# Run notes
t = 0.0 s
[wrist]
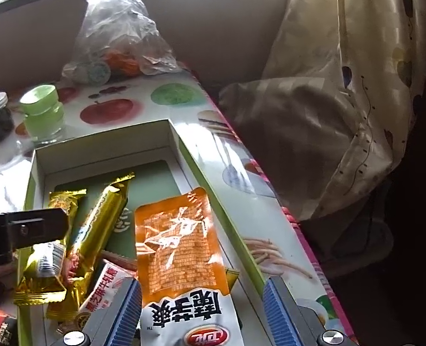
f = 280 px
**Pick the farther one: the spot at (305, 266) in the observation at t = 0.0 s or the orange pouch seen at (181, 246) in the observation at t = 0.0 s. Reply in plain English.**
Checking the spot at (305, 266) in the observation at t = 0.0 s against the orange pouch seen at (181, 246) in the observation at t = 0.0 s, the farther from the camera turns out to be the spot at (305, 266) in the observation at t = 0.0 s.

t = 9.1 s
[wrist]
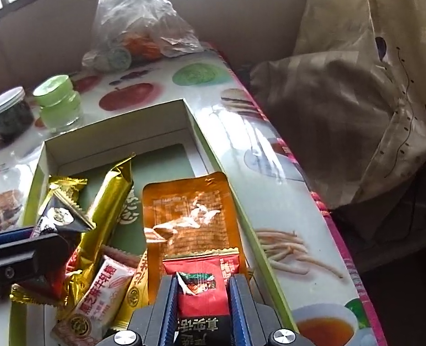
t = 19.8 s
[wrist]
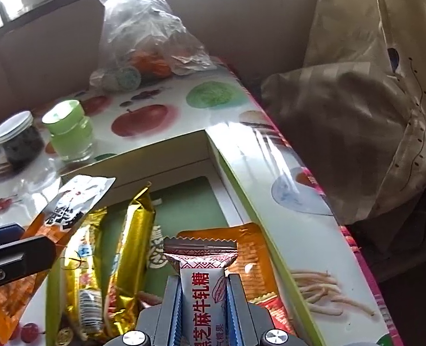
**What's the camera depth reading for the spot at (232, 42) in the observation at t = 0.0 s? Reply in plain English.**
The spot at (232, 42) in the observation at t = 0.0 s has a depth from the camera of 63.7 centimetres.

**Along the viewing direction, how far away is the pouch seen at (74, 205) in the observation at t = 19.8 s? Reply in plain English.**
The distance between the lens and the pouch seen at (74, 205) in the observation at t = 19.8 s is 15.9 centimetres.

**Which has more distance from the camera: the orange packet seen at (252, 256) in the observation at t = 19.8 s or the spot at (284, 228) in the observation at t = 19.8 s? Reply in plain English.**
Between the spot at (284, 228) in the observation at t = 19.8 s and the orange packet seen at (252, 256) in the observation at t = 19.8 s, the more distant from the lens is the spot at (284, 228) in the observation at t = 19.8 s.

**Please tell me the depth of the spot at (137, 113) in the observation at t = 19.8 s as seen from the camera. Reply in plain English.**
The distance from the camera to the spot at (137, 113) in the observation at t = 19.8 s is 39.6 centimetres.

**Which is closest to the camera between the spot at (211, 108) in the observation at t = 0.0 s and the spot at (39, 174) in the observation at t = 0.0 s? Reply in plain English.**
Of the spot at (39, 174) in the observation at t = 0.0 s and the spot at (211, 108) in the observation at t = 0.0 s, the one nearer the lens is the spot at (39, 174) in the observation at t = 0.0 s.

